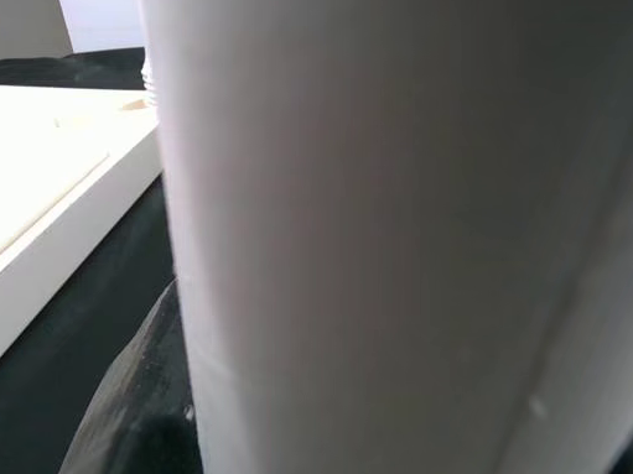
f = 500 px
closest between the point at [45, 286] and the point at [434, 123]: the point at [434, 123]
